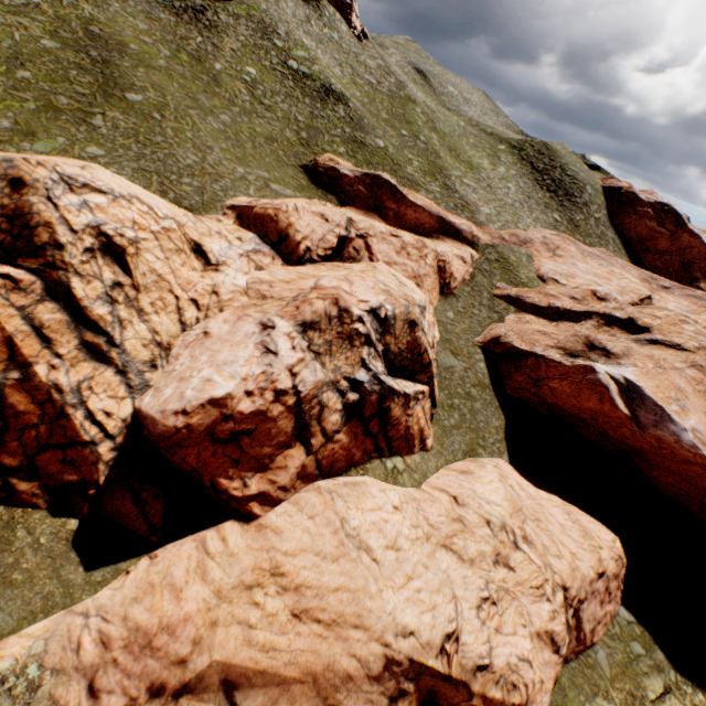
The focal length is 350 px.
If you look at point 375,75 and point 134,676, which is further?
point 375,75

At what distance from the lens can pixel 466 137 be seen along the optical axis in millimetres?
52094

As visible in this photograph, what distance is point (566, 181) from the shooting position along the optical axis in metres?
51.7

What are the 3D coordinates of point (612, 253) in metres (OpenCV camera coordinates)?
(36.64, -14.08, 49.78)

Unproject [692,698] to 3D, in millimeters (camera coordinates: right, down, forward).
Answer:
(17312, 17650, 18016)

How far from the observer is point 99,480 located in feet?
42.4

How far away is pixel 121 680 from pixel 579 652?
65.4 feet

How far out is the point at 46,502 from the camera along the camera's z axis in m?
12.5

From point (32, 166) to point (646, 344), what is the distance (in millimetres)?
39753

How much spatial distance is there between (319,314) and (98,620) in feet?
44.3

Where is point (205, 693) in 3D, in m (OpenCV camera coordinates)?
(-4.60, 10.62, 11.02)

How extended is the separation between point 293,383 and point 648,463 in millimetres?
24627

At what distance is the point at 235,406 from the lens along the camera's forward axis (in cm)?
1338

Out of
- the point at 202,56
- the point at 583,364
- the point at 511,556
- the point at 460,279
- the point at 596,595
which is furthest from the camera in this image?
the point at 202,56

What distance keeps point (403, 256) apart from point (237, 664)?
2469 centimetres

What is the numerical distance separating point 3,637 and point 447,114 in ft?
220

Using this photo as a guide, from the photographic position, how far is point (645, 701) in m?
17.2

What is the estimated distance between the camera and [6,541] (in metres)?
11.7

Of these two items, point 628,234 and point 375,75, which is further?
point 628,234

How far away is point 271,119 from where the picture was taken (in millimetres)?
33688

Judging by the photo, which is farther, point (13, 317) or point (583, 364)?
point (583, 364)

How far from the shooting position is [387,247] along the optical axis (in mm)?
26766

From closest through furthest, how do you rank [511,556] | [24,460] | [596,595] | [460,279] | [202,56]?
[24,460], [511,556], [596,595], [460,279], [202,56]
